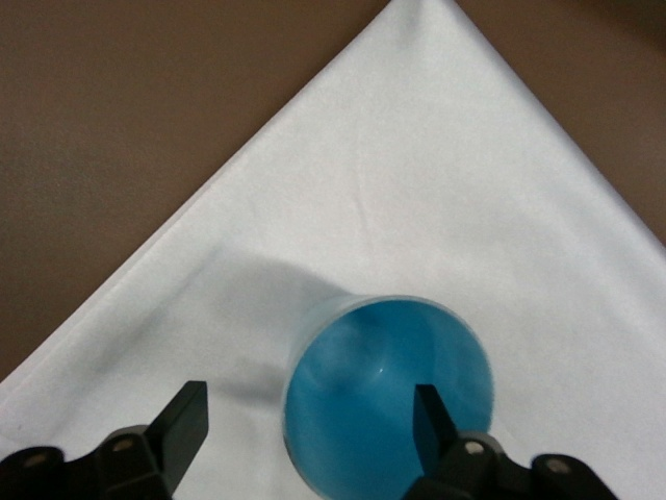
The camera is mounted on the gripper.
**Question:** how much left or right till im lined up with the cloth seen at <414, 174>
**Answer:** Right by 0.054 m

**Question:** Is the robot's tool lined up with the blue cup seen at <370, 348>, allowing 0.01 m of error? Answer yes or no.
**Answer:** No

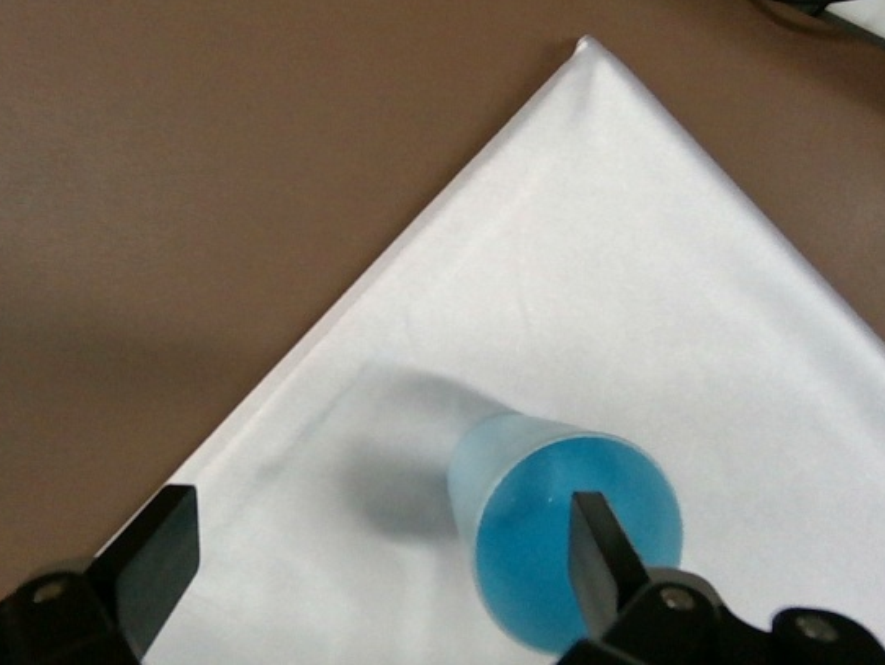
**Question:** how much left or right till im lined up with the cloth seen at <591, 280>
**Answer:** Right by 0.091 m

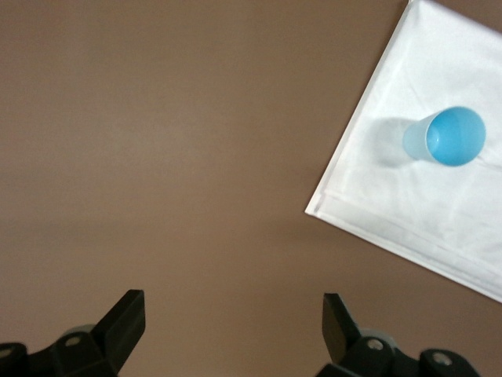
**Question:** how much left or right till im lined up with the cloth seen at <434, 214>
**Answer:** Right by 0.295 m

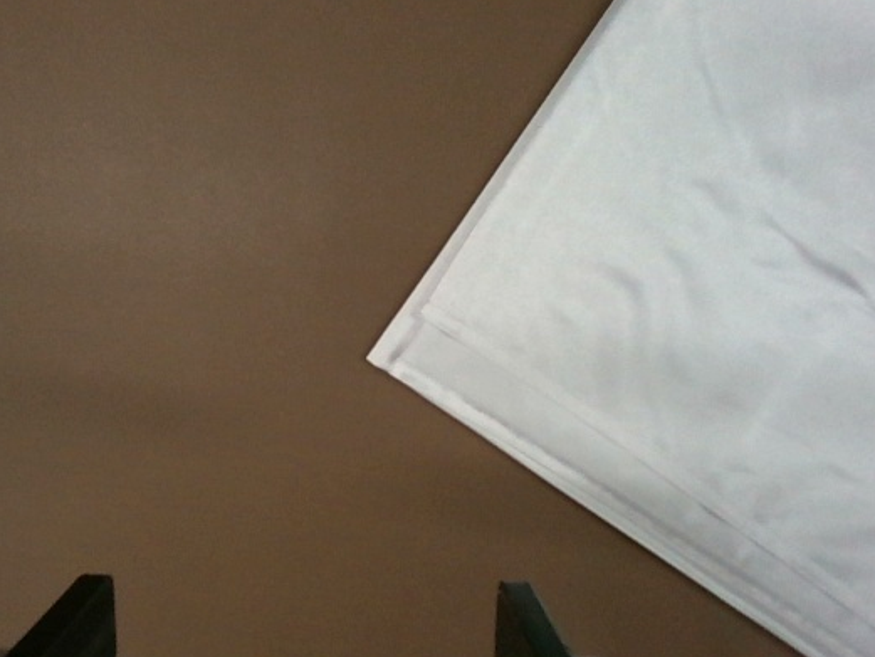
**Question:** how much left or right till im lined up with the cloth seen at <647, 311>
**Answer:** Right by 0.183 m

